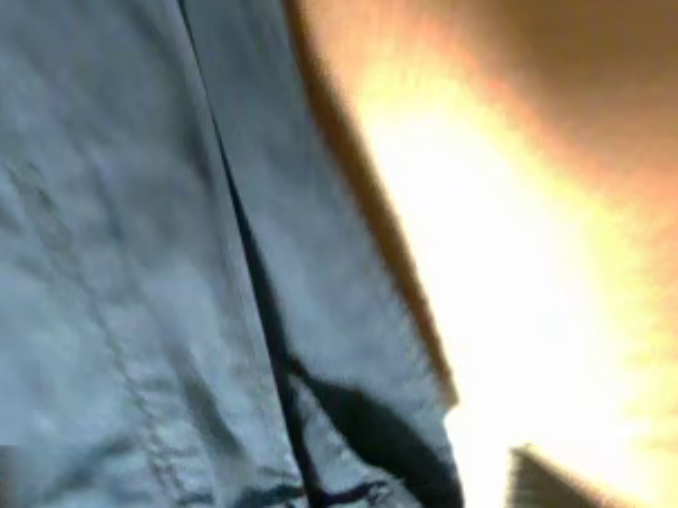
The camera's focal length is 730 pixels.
| point column 211, row 43 distance from lens | 130 mm. |
| point column 153, row 36 depth estimate | 130 mm. |
| farther object (point column 278, row 57 | point column 596, row 475) | Point column 596, row 475. |
| measured depth of point column 623, row 374 | 152 mm. |
| range to point column 475, row 220 | 142 mm. |
| point column 146, row 341 z-depth | 154 mm. |
